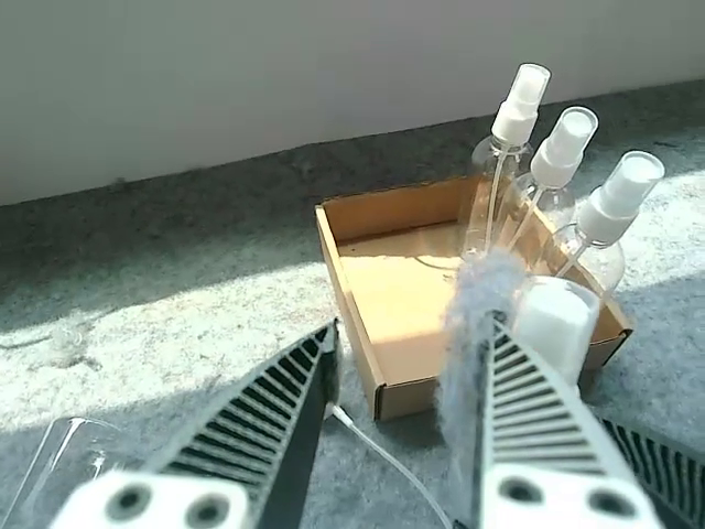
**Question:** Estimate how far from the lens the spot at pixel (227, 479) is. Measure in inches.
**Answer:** 3.3 inches.

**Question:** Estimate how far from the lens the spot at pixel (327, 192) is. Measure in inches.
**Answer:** 17.0 inches.

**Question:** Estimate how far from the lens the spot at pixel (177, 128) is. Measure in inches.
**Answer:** 16.6 inches.

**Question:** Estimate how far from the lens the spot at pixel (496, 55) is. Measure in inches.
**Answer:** 18.6 inches.

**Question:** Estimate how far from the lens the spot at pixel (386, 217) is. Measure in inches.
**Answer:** 15.2 inches.

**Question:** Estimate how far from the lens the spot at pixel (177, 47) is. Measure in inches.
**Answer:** 14.7 inches.

